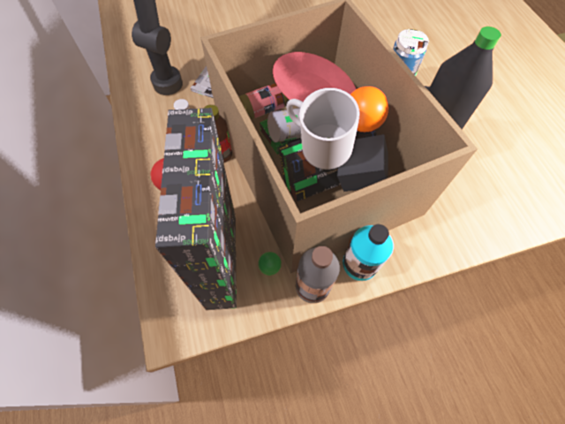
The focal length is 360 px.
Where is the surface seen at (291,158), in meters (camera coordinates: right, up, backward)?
(0.017, 0.098, -0.667)

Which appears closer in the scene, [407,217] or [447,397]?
[407,217]

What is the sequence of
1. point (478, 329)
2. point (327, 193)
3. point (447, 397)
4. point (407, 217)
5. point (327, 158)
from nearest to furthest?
point (327, 158), point (407, 217), point (327, 193), point (447, 397), point (478, 329)

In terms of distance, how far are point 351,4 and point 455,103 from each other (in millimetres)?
285

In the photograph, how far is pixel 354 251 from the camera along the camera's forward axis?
1.950ft

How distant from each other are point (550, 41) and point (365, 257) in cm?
89.8

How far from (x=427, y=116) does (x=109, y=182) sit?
37.39 inches

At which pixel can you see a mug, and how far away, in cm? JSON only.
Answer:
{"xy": [327, 122], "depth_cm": 64.5}

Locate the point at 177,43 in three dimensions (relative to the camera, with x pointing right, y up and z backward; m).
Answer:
(-0.277, 0.445, -0.960)

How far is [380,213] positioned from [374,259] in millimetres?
78

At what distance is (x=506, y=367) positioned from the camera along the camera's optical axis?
1.314 m

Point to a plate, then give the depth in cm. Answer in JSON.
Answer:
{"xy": [308, 75], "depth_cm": 72.2}

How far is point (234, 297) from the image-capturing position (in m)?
0.617

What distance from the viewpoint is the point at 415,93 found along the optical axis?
61.1cm

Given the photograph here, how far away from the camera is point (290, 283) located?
668mm

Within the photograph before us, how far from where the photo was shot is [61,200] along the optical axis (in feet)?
2.494

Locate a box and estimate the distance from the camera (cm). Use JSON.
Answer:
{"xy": [365, 164], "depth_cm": 61.2}

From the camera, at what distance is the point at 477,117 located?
0.859 m

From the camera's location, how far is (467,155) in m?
0.545

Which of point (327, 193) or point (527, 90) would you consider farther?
point (527, 90)
